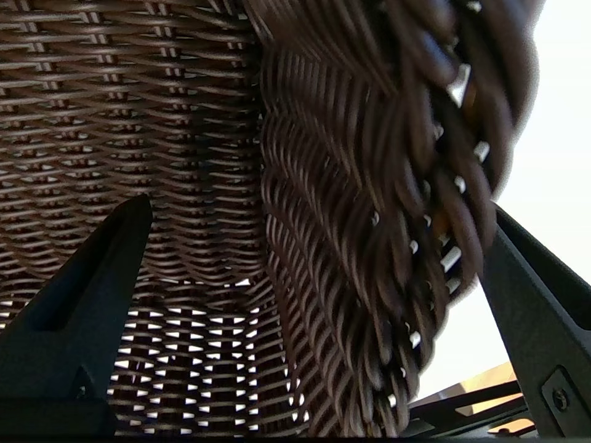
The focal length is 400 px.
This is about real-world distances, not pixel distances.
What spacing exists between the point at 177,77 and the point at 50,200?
0.084 m

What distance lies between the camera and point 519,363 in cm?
10.0

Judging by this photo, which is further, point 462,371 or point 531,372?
point 462,371

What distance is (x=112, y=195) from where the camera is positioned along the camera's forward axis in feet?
0.571

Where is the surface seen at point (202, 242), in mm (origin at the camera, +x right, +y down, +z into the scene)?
(-46, 10, 190)

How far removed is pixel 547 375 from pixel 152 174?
0.152 metres

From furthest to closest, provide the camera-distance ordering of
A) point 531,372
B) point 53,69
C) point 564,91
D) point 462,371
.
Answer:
point 462,371 > point 564,91 > point 53,69 > point 531,372

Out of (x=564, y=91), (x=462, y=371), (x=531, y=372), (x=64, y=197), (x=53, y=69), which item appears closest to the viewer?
(x=531, y=372)

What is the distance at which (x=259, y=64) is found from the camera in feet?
0.498

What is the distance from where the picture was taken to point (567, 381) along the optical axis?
0.272ft

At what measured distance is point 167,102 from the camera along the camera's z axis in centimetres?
15.5

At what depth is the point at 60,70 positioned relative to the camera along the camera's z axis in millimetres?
147

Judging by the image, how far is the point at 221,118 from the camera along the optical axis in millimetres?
162

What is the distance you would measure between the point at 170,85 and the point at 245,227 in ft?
0.233

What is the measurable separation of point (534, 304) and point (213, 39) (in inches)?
5.19

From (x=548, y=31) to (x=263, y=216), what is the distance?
153 mm

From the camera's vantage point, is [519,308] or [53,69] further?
[53,69]

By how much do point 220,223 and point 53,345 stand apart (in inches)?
4.66

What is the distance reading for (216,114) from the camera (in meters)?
0.161

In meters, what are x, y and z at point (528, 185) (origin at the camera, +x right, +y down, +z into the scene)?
(0.133, -0.021, 0.237)

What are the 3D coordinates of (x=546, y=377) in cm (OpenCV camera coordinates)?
(5.4, 3.4, 9.0)

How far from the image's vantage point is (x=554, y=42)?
0.625ft

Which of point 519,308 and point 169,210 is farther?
point 169,210
